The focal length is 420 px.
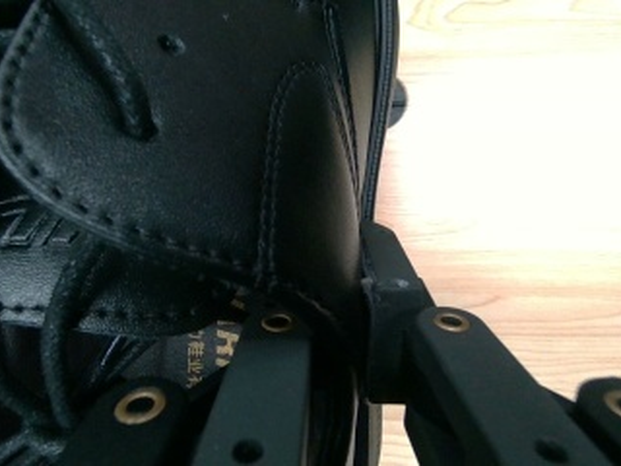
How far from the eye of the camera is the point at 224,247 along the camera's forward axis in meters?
0.06

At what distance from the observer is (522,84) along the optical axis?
334 mm

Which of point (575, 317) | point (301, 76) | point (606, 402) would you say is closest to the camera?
point (606, 402)

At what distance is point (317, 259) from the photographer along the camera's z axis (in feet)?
0.24

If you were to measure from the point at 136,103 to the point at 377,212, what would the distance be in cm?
31.5

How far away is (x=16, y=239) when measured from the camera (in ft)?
0.23

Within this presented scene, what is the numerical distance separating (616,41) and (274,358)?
381 millimetres

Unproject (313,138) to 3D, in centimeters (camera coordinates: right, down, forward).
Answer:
(0.1, -1.8, 7.9)

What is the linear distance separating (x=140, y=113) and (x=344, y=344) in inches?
2.04

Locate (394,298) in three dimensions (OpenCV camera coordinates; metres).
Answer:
(0.016, 0.013, 0.082)

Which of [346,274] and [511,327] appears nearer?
[346,274]

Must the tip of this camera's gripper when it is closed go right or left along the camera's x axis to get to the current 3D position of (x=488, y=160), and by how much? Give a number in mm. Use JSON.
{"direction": "right", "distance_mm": 136}

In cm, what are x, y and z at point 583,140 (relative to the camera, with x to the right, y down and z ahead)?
(21.0, -7.1, 32.5)

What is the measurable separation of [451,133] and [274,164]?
1.023ft

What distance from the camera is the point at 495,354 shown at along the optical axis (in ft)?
0.22

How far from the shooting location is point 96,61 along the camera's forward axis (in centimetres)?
6.1

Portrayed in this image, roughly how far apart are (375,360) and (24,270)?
0.06 m

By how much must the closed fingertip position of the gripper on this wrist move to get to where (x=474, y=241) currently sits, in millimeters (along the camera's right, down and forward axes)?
(127, 1, 235)

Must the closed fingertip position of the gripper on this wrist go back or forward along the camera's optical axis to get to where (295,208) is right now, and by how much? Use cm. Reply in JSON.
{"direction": "back", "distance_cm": 4.0}

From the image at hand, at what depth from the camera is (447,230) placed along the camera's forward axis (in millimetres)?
352

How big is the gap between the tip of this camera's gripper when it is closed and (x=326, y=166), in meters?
0.04

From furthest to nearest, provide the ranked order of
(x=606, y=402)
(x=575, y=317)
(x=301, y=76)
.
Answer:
(x=575, y=317) > (x=301, y=76) > (x=606, y=402)

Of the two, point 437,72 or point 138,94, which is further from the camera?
point 437,72

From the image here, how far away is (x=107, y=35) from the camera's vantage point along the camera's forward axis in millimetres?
62

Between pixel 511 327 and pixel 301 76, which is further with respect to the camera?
pixel 511 327

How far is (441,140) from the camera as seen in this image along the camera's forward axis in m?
0.35
